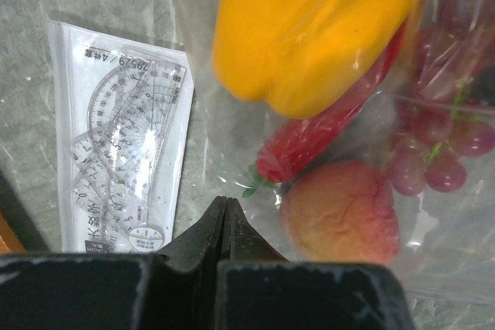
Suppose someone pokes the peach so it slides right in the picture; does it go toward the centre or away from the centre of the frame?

Away from the centre.

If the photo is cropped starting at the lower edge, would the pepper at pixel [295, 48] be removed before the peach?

No.

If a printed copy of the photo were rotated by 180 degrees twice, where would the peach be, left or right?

Right.

